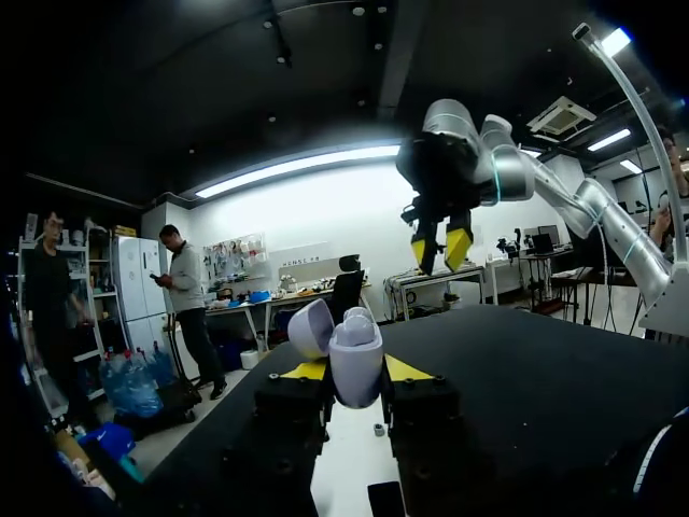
[request] Estimate how far from the lens the spot at column 500, row 227 is. Use meters. A rough figure will do.
[reply] 3.0 meters
[request] Is the spot at column 319, row 201 more remote from the camera than the earbud case at column 353, row 355?
[reply] Yes
[request] Is the spot at column 402, row 189 in front of the spot at column 184, row 262, as seen from the camera?
[reply] No
[request] I want to know how far the spot at column 199, row 189 is from the camera. Use meters. A rough figure will do.
[reply] 2.7 meters
[request] How far into the scene is the spot at column 500, row 229, counting from the camera in meters? A rough figure will do.
[reply] 3.0 meters
